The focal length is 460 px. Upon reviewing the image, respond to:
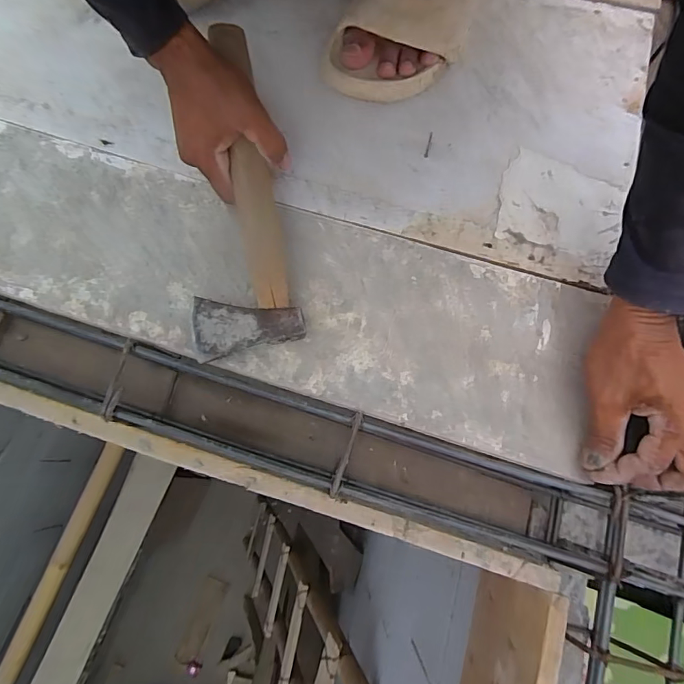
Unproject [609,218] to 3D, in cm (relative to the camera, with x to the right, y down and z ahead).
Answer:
(26.1, -12.1, 45.0)

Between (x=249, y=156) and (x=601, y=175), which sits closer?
(x=249, y=156)

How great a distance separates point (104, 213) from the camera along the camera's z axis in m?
0.45

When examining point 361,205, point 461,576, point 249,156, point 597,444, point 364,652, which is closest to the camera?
point 597,444

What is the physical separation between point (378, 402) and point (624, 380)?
0.632ft

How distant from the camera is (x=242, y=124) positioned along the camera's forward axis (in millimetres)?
404

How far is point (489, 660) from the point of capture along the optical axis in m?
0.43

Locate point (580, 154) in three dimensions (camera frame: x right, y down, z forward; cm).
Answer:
(24.4, -19.2, 47.1)

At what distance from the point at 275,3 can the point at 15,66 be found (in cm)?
28.6

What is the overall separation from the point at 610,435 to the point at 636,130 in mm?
326

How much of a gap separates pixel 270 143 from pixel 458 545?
389mm

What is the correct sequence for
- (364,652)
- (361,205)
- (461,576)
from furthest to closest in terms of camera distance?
1. (364,652)
2. (461,576)
3. (361,205)

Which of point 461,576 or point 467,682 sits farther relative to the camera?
point 461,576

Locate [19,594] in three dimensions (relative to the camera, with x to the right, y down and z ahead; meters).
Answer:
(-1.263, 0.988, 1.806)

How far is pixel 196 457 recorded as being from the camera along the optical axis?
40.0 cm

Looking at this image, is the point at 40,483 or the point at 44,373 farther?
the point at 40,483

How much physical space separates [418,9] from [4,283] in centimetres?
47.9

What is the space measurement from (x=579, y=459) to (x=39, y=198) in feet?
1.82

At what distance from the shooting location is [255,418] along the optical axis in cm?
49.7

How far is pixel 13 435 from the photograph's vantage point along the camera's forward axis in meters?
1.58

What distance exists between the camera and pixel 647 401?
341mm

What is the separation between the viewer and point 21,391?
40.5cm

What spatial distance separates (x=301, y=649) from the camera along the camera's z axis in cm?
145.6
